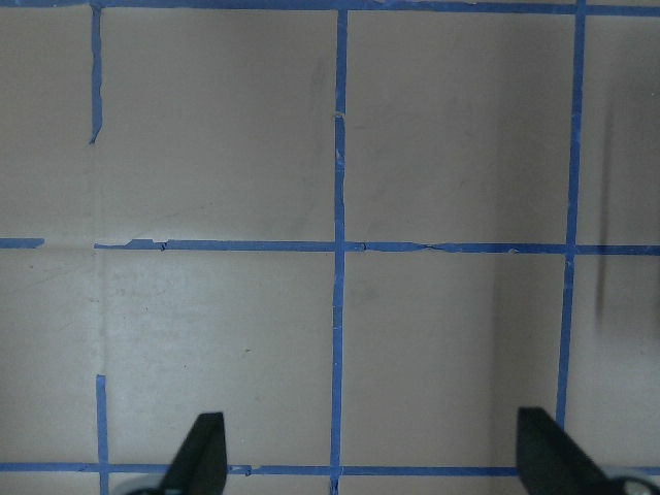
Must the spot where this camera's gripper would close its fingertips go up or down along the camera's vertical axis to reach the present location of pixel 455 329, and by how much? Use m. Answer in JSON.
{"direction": "down", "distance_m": 0.027}

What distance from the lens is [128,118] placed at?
0.479m

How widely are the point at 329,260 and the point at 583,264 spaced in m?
0.261

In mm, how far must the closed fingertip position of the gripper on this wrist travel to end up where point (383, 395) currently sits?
358

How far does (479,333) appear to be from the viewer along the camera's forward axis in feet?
1.634

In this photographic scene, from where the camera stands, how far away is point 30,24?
471mm

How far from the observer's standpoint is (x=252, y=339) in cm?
49.7

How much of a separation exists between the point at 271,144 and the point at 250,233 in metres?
0.092

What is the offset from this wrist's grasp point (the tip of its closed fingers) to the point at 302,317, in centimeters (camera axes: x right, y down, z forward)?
(-4.2, 1.4, 33.6)

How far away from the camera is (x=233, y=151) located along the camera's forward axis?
19.00 inches

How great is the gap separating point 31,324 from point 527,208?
0.524 m

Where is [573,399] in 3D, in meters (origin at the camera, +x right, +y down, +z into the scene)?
(0.255, 0.160, 0.504)

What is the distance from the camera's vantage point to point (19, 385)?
19.67 inches

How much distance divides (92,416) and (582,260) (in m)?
0.535

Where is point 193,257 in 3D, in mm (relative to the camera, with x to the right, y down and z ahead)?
(-142, 10, 491)

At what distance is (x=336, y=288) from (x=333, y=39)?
248 millimetres

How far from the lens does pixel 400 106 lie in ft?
1.575

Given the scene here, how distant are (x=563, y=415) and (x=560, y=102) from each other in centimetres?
32.4

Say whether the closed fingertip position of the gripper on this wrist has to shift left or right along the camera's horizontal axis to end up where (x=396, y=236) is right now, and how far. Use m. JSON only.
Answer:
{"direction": "right", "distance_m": 0.054}

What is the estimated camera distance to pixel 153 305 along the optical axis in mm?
494

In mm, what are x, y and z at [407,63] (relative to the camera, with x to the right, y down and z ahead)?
(75, -183, 477)

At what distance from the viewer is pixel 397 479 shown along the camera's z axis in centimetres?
51.0
